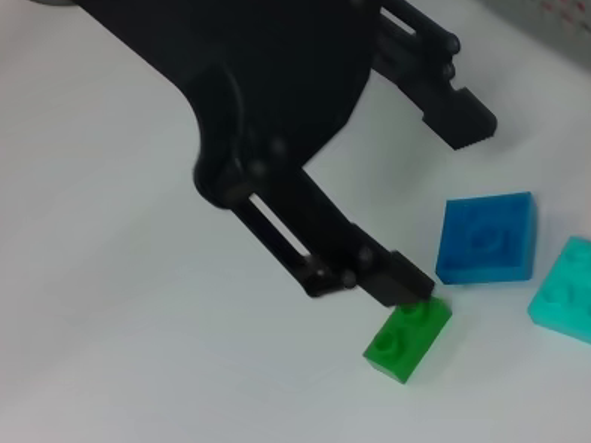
The direct distance between the blue block seen at x=487, y=238 and the green block seen at x=409, y=338 works out to 4.5 centimetres.
Along the camera's viewing axis, the surface at x=220, y=274 is 39.1 centimetres out.
The distance between the lens and the green block seen at x=409, y=338 is 31.5 centimetres.
